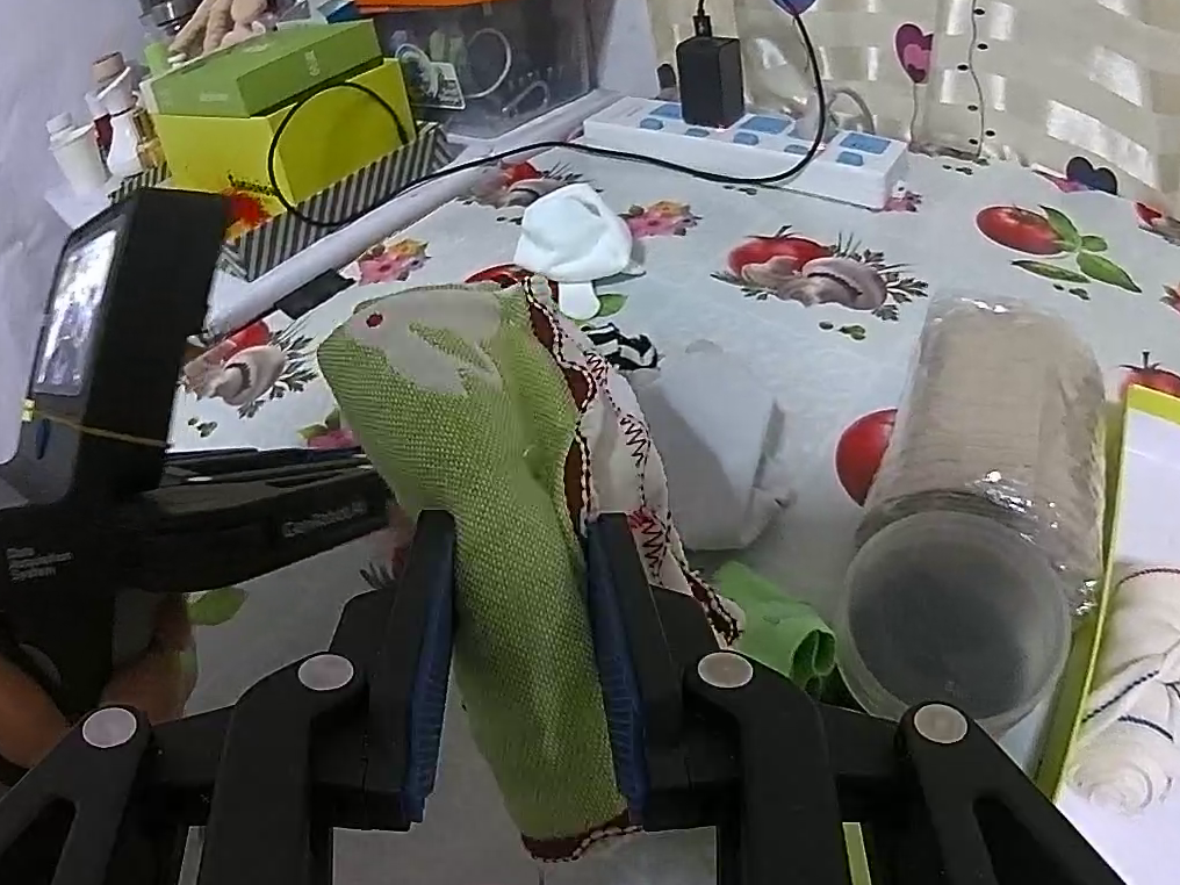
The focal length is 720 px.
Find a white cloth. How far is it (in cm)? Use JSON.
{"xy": [574, 239], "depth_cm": 39.4}
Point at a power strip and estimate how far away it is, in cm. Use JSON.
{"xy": [857, 165], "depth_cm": 43.0}
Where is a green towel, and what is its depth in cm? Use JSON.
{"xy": [786, 638], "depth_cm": 16.3}
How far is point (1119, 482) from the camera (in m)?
0.191
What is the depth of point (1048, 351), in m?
0.207
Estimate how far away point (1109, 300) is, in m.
0.315
